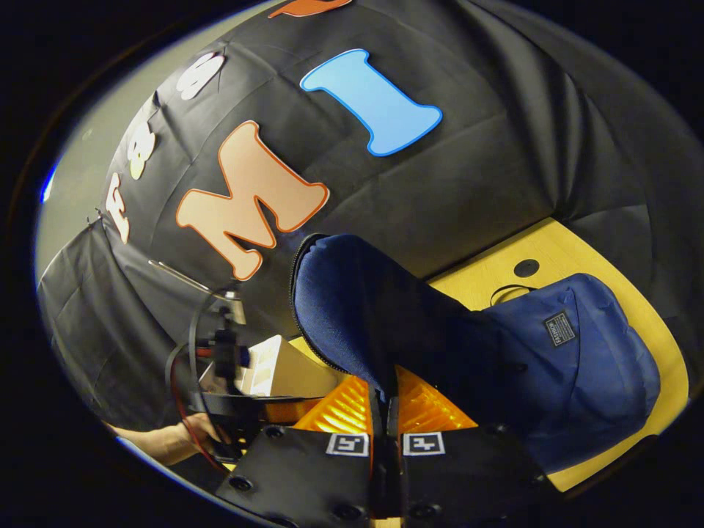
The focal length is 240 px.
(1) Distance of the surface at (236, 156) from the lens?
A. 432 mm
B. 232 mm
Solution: A
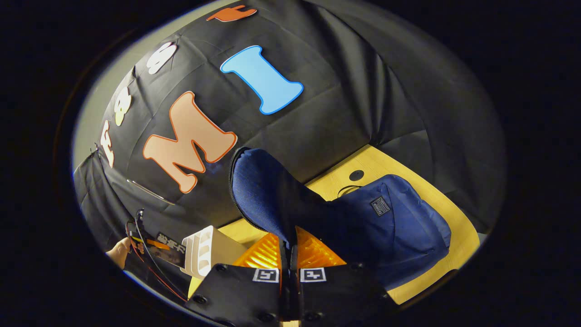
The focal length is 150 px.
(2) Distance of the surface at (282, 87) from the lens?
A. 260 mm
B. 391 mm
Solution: B
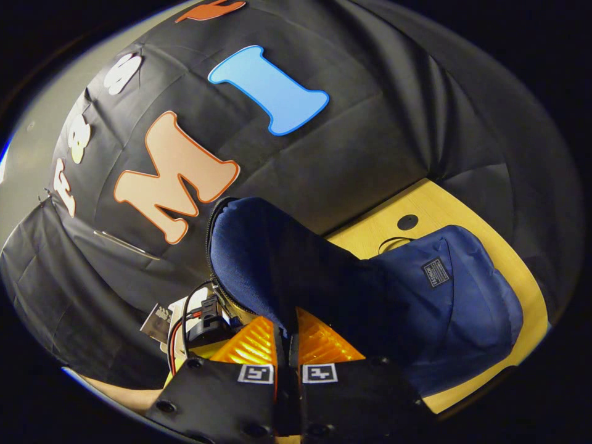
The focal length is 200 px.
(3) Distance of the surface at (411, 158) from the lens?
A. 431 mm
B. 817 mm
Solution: A
